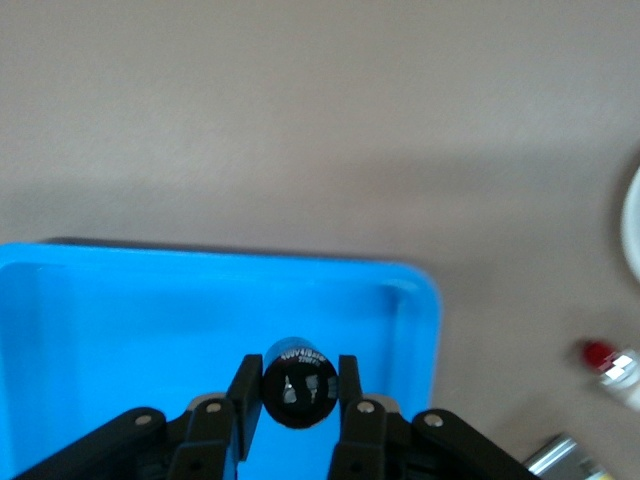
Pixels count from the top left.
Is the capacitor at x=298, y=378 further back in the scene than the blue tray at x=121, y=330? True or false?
false

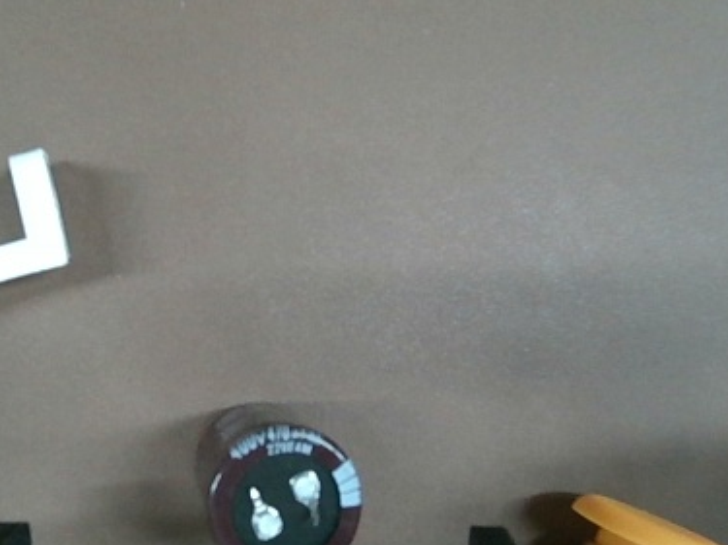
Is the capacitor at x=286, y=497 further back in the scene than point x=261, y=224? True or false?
false

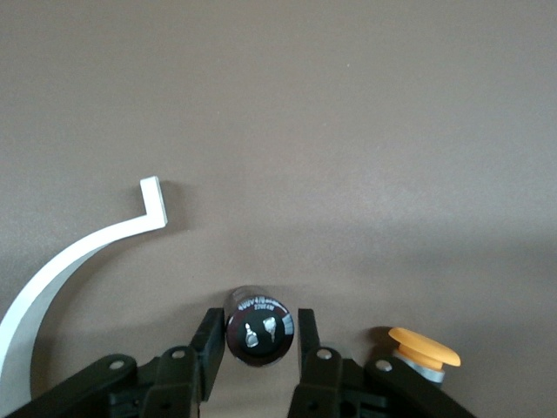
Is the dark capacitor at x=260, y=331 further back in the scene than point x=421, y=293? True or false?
false

